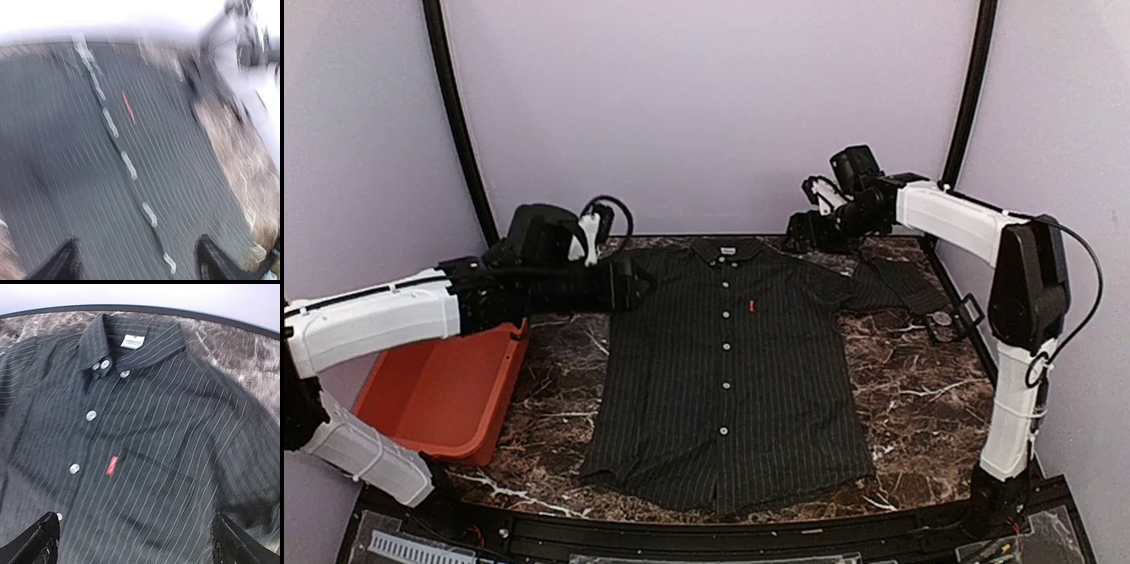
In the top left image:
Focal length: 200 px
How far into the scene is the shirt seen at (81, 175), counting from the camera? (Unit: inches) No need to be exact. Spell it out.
Eleven inches.

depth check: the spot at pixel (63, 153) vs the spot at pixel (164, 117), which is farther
The spot at pixel (164, 117).

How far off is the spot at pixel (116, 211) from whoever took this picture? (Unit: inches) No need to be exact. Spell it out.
Eleven inches.

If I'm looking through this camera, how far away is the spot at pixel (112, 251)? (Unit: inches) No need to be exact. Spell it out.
Ten inches.

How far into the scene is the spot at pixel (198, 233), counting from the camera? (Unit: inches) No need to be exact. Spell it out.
Thirteen inches.

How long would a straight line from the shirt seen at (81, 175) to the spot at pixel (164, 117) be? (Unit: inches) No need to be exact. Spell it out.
Nine inches.

